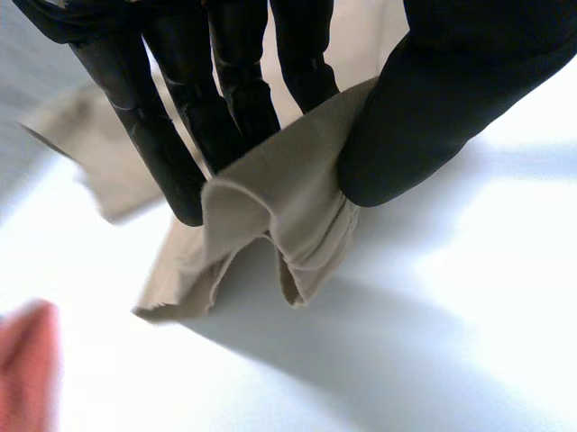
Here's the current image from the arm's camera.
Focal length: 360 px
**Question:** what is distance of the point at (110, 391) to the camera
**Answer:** It's 26.0 cm away.

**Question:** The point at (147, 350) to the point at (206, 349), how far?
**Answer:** Approximately 5.6 cm.

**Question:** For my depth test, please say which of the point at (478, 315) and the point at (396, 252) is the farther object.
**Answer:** Looks like the point at (396, 252).

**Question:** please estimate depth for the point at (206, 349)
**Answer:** Around 24.8 cm.

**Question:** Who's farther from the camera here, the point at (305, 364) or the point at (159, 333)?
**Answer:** The point at (159, 333) is farther.

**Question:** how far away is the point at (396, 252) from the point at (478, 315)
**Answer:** Straight line: 6.2 cm.

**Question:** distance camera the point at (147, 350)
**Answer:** That's 26.9 cm.

